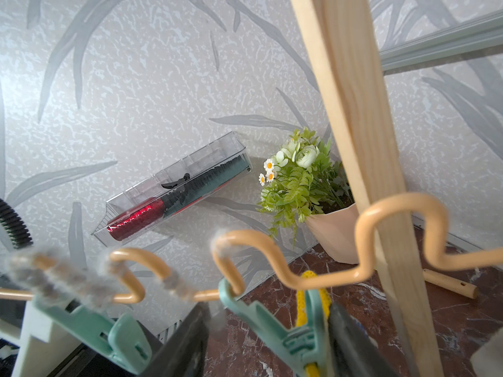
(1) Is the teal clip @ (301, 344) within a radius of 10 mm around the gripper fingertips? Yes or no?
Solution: No.
